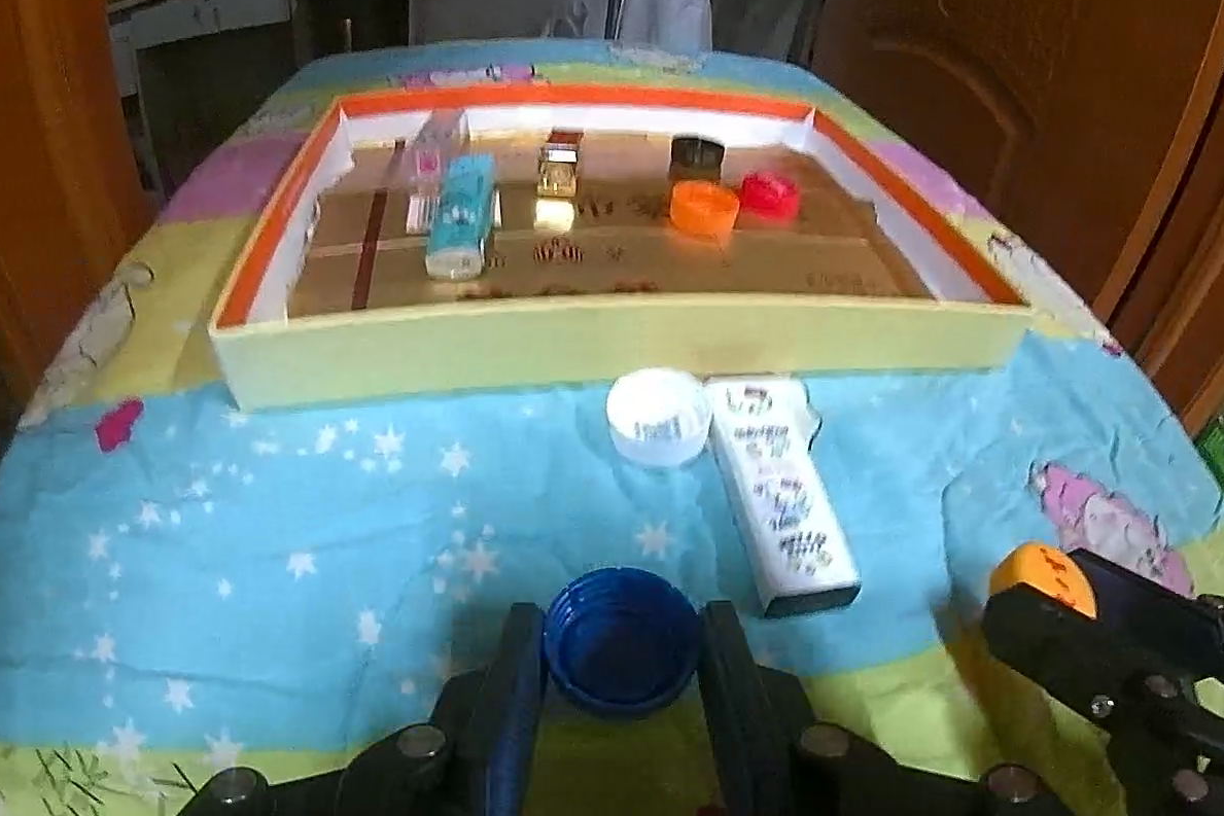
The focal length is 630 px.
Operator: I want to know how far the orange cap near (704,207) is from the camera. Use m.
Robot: It's roughly 0.262m from the lens.
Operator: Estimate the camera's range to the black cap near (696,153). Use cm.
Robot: It's 31.6cm away.
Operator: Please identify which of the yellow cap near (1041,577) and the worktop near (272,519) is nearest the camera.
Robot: The nearer one is the yellow cap.
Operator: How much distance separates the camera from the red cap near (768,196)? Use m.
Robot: Close to 0.280m.
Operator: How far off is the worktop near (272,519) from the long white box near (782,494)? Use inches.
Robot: I get 5.5in.
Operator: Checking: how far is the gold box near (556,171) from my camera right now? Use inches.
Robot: Roughly 10.4in.
